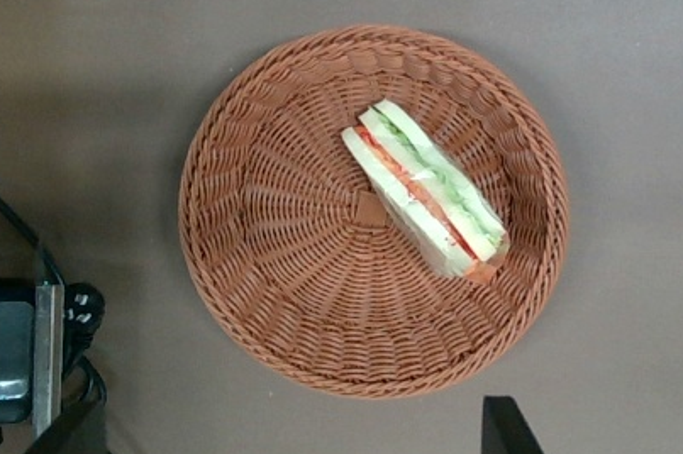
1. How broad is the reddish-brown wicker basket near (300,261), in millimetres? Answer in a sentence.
The reddish-brown wicker basket near (300,261) is approximately 288 mm in width.
